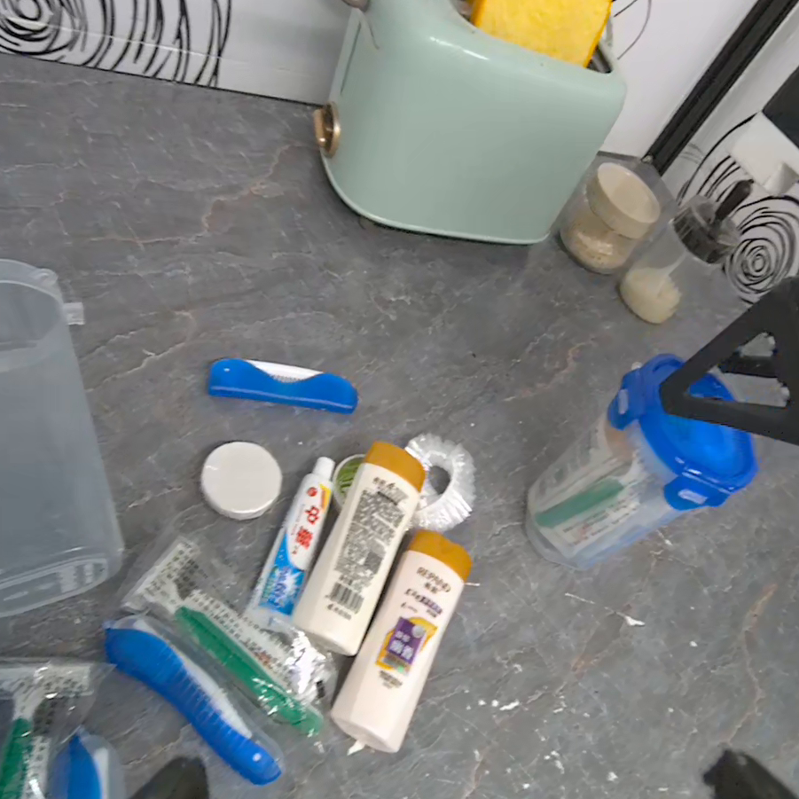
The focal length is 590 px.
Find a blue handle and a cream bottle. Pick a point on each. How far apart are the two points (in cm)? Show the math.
Blue handle: pixel (323, 392), depth ≈ 41.0 cm
Cream bottle: pixel (387, 672), depth ≈ 32.0 cm
Offset in the image plane ≈ 15.8 cm
Depth offset = 41.0 - 32.0 = 9.0 cm
Total distance = sqrt(offset in the image plane^2 + depth offset^2) = sqrt(15.8^2 + 9.0^2) = 18.2 cm
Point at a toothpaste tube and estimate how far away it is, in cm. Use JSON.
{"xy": [293, 551], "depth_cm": 34.6}
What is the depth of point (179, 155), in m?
0.47
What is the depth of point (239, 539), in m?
0.35
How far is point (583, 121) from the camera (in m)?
0.48
